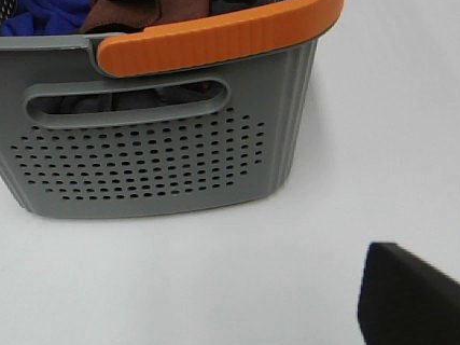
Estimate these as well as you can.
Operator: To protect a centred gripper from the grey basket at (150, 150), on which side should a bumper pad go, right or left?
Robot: left
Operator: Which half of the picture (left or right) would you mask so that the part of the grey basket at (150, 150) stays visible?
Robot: right
